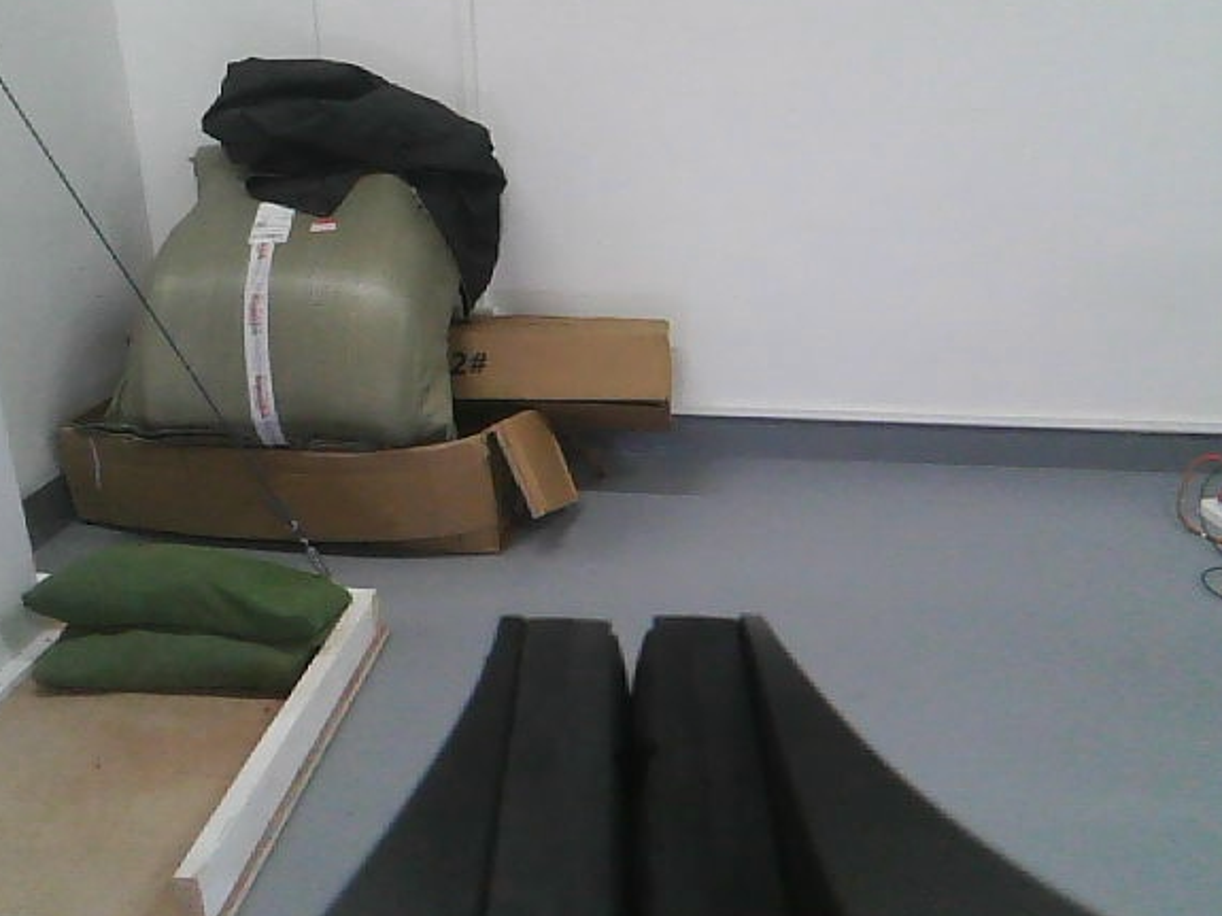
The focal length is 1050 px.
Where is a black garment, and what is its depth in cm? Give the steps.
Pixel: (313, 124)
Opposite edges: (221, 85), (499, 228)
Span in pixels = √((499 − 221)² + (228 − 85)²) = 313 px
True span ≈ 60.6 cm
Depth = focal length × true span / span in pixels = 1050 × 60.6 / 313 = 203.3 cm
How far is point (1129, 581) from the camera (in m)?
1.97
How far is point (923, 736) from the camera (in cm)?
153.7
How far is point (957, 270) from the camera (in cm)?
232.3
